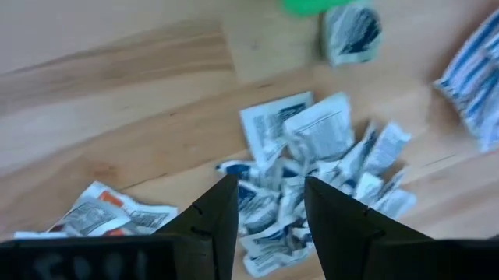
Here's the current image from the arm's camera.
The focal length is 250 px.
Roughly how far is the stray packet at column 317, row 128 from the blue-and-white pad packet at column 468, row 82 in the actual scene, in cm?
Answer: 12.8 cm
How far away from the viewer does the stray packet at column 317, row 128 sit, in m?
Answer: 0.166 m
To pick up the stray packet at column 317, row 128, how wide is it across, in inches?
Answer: 1.8 in
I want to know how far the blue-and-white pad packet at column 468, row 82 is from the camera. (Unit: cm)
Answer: 18.8 cm
